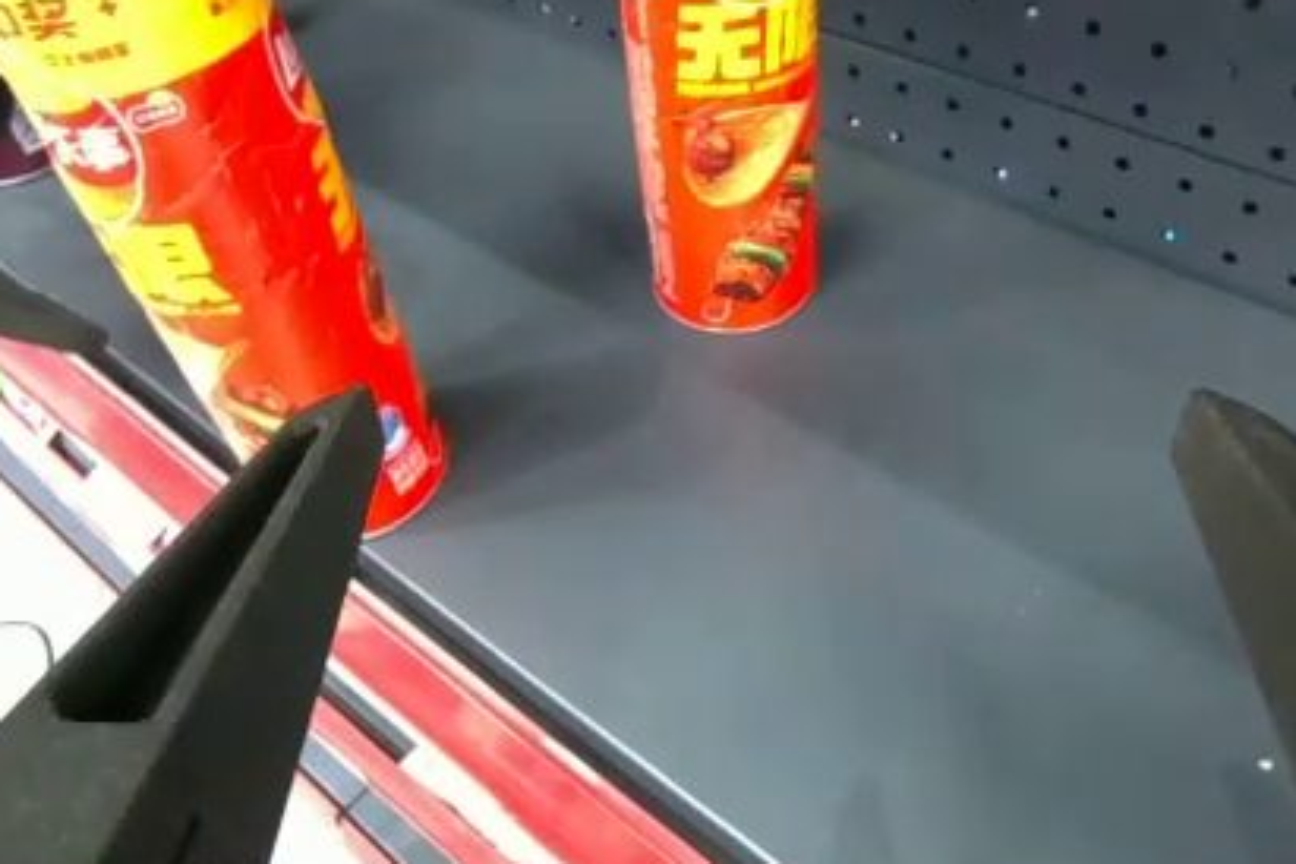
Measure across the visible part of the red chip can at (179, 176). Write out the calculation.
True size ≈ 6.3 cm
Edges: (96, 233), (310, 88)
Apparent size = √((310 − 96)² + (233 − 88)²) = 258 px
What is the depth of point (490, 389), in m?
0.408
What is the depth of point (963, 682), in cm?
31.5
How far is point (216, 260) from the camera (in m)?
0.260
